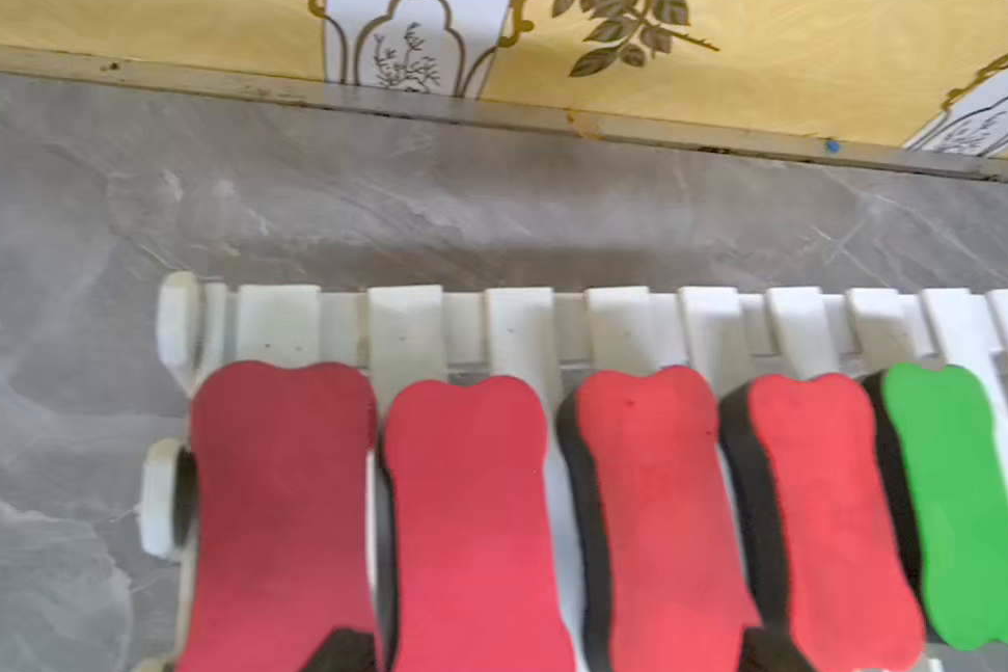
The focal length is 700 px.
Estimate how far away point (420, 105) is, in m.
0.559
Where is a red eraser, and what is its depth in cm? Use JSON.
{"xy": [280, 426], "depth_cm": 15.1}
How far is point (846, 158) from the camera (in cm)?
67.7
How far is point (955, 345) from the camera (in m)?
0.237
